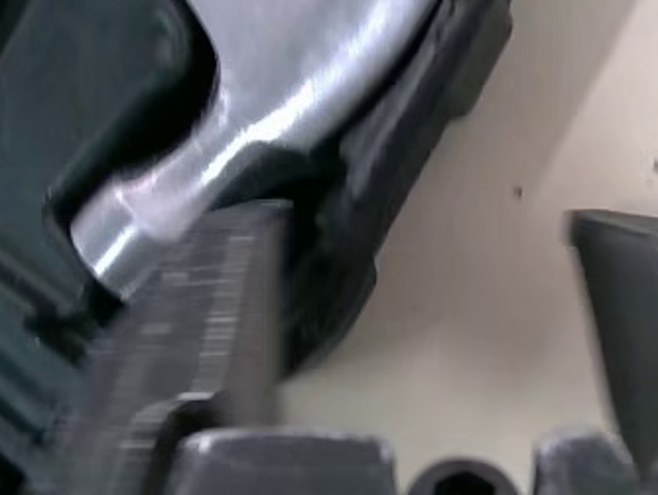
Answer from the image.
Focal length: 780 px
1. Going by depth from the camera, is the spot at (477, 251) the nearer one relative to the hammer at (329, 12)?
No
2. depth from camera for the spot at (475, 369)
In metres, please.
Around 0.125 metres
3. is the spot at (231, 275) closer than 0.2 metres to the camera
Yes
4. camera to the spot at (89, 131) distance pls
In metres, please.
Around 0.117 metres
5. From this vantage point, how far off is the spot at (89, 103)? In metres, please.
Around 0.117 metres
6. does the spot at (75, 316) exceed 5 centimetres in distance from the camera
Yes
